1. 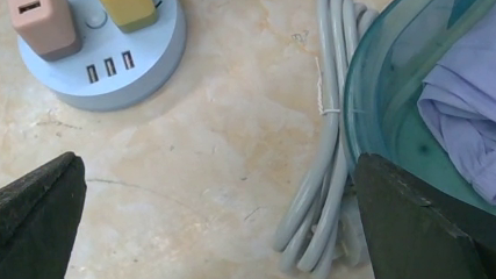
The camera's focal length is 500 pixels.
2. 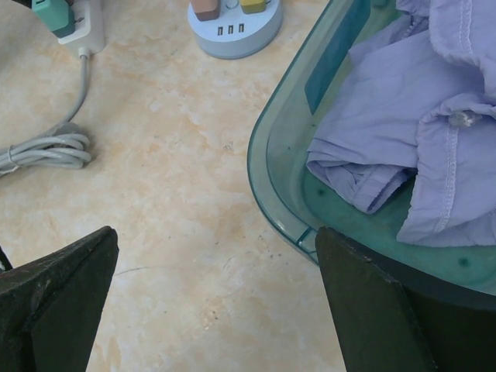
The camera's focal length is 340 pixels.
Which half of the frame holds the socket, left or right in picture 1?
Left
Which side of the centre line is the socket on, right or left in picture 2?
Left
